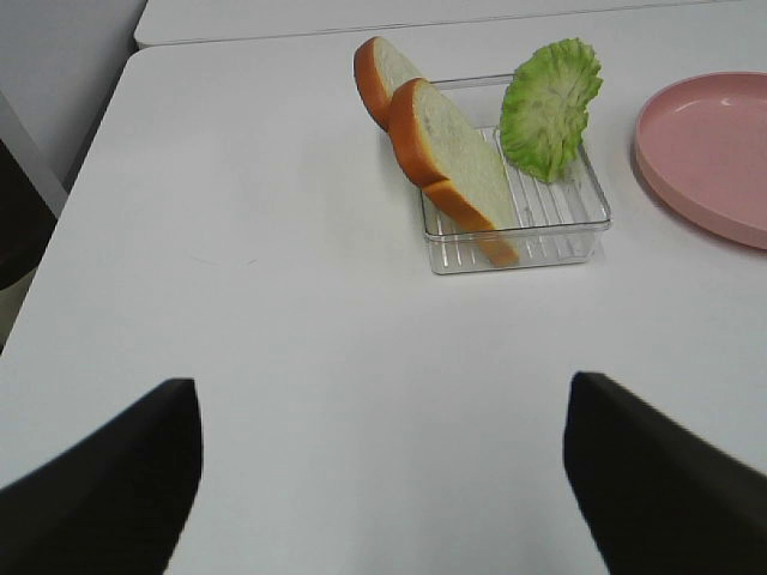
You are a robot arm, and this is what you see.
Prompt: how far left-right is the crust at pixel x=372, y=89 relative to the hand
Response: 0.002 meters to the left

Prompt: The bread slice at pixel x=444, y=155 within 0.18 meters of the fingers' ends? True or false?
Response: false

Prompt: Along the approach vector, what's the offset from the TCP to the crust at pixel x=372, y=89?
Response: 0.338 meters

Prompt: gripper cam: up or down to line up with the crust at pixel x=372, y=89?
Response: up

